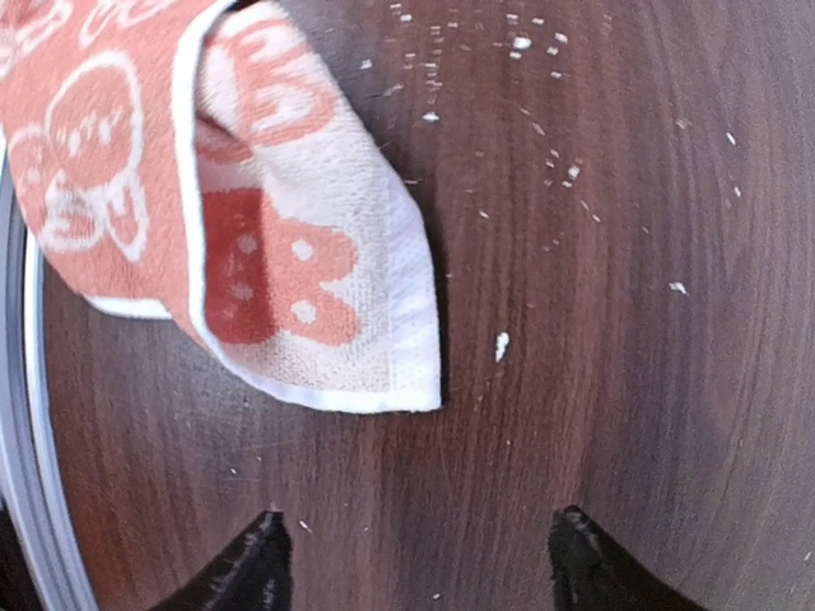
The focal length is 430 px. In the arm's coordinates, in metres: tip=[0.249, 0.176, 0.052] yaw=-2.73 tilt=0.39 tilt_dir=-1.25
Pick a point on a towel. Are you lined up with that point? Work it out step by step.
Towel: at (205, 187)
Going straight down, the gripper lands at: (415, 463)
Error right in the image ≈ -0.057 m
Error up in the image ≈ 0.087 m
Image right, in the arm's axes = (cos(yaw), sin(yaw)) = (cos(-2.73), sin(-2.73)) = (-0.916, -0.400)
Image up, in the arm's axes = (-sin(yaw), cos(yaw)) = (0.400, -0.916)
Move = error right * image right + error up * image up = -0.057 * (-0.916, -0.400) + 0.087 * (0.400, -0.916) = (0.087, -0.057) m
New position = tip + move = (0.249, 0.176) + (0.087, -0.057) = (0.336, 0.119) m
Length of the move = sqrt(0.087^2 + (-0.057)^2) = 0.104 m
Lined up (within 0.02 m)? 0.104 >= 0.02, so no
